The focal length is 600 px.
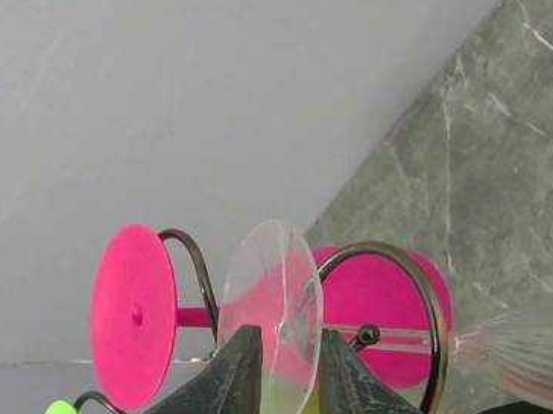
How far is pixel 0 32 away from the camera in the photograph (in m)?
0.396

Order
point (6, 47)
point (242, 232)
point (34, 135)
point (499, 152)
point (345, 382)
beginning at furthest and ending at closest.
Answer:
point (242, 232), point (499, 152), point (34, 135), point (6, 47), point (345, 382)

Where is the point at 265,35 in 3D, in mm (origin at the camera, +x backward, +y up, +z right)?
(-476, 132, -8)

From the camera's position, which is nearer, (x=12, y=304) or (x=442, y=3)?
(x=442, y=3)

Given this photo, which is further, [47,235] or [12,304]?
[12,304]

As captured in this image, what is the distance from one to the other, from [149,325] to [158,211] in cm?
33.6

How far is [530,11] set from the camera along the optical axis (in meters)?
0.509

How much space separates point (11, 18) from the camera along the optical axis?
39.3 cm

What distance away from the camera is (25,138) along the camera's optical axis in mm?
455

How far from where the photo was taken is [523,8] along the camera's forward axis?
0.516 meters

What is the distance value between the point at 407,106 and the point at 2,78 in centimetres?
36.0

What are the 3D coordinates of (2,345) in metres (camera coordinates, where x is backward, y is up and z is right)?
(-0.597, -0.140, -0.278)

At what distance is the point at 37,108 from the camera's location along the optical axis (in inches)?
17.43

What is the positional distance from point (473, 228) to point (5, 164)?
38.2cm

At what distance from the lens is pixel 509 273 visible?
0.475 metres

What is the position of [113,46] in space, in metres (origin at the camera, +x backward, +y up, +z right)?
(-0.434, 0.112, -0.115)

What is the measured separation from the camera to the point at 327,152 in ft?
1.953

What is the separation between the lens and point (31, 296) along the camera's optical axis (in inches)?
22.41

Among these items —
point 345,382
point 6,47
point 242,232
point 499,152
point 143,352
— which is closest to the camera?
point 345,382

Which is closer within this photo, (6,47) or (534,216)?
(6,47)

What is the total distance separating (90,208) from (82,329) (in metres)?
0.176

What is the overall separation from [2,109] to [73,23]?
82 mm

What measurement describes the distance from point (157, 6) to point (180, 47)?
3.7 centimetres
